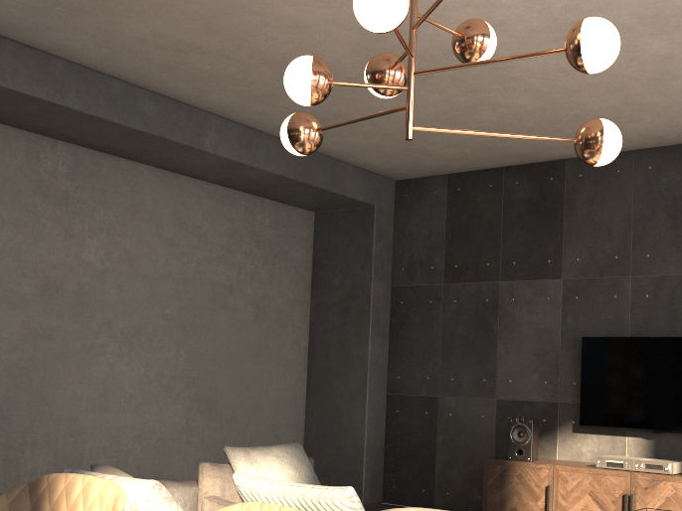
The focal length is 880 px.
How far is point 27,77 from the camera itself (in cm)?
551

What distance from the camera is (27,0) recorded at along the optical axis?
488 centimetres

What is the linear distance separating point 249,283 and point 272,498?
16.9 feet

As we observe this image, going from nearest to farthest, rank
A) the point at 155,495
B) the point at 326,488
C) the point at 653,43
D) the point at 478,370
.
the point at 326,488, the point at 155,495, the point at 653,43, the point at 478,370

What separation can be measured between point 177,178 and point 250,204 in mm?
841

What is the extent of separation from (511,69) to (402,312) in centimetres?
326

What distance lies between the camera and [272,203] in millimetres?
8205

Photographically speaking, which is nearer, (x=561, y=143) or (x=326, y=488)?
(x=326, y=488)

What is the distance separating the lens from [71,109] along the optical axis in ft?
18.9

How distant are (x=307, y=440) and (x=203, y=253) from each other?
2132 mm

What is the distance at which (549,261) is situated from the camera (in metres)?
7.32

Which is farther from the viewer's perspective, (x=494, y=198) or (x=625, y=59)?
(x=494, y=198)

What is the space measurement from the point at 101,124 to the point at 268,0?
6.18 ft

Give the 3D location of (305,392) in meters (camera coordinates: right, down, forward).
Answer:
(-0.34, 1.32, 8.40)

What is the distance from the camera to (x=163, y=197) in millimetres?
7213

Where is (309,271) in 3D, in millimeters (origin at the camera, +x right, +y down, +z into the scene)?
(-301, 163, 8548)

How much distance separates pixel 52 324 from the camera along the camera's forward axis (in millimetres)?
6344

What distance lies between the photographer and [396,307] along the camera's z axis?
824 centimetres

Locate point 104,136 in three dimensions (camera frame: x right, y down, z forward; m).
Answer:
(-1.65, -0.82, 6.35)

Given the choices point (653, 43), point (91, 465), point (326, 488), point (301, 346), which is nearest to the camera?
point (326, 488)

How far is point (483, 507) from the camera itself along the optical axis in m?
6.78

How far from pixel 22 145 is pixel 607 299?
4527 mm

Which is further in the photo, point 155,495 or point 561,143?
point 561,143
